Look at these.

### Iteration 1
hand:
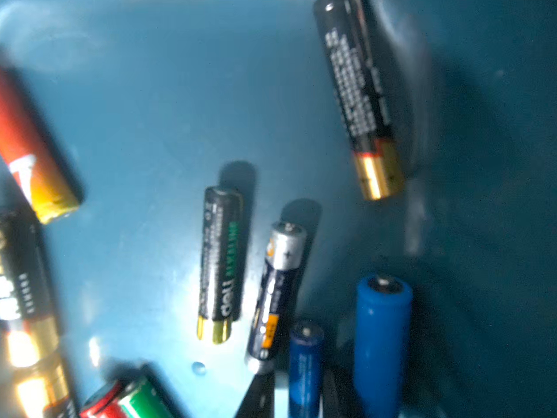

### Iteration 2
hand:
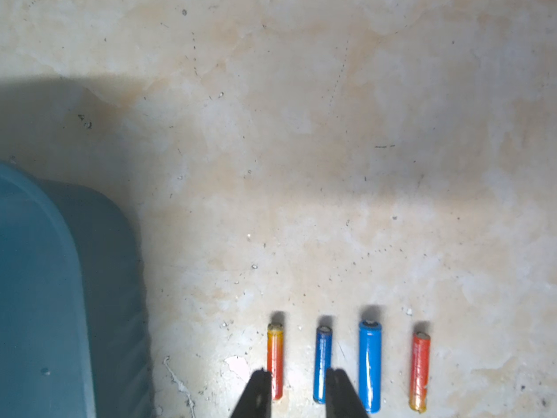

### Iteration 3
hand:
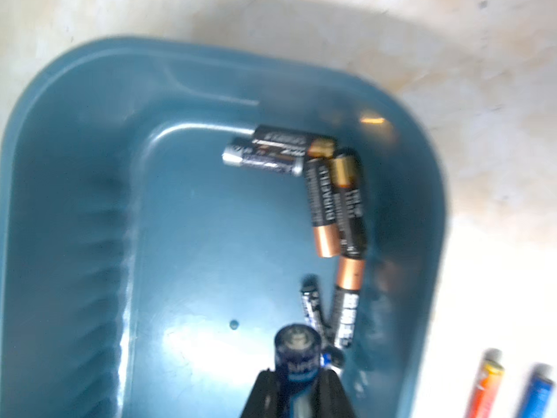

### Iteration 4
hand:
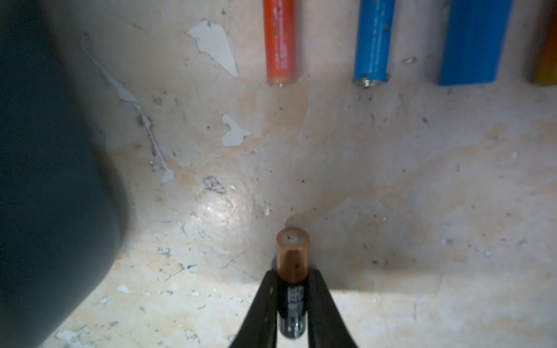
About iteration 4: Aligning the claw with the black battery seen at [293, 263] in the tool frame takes 0.3 cm to the right and 2.2 cm up.
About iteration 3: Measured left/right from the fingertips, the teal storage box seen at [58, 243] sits 10.0 cm to the left.
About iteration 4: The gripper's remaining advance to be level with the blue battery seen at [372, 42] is 0.5 cm.
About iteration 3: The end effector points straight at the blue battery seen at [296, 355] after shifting 0.3 cm to the right and 2.3 cm up.
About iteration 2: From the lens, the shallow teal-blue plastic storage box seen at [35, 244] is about 18.9 cm away.
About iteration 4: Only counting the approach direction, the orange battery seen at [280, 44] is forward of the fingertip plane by 0.5 cm.
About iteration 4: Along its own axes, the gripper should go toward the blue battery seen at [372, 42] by 2.6 cm to the right and 9.4 cm up.
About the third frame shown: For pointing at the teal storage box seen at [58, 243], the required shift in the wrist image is up.
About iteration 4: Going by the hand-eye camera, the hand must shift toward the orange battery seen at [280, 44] up.
